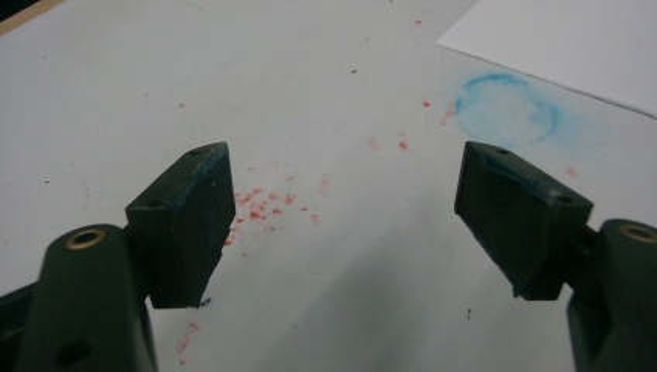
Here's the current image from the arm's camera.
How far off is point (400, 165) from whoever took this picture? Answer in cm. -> 15.6 centimeters
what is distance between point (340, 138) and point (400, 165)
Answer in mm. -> 34 millimeters
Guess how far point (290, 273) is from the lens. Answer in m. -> 0.137 meters
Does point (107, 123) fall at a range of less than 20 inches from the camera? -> Yes
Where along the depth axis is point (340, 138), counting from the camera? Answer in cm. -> 17.0 centimeters
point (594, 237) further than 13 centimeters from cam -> No
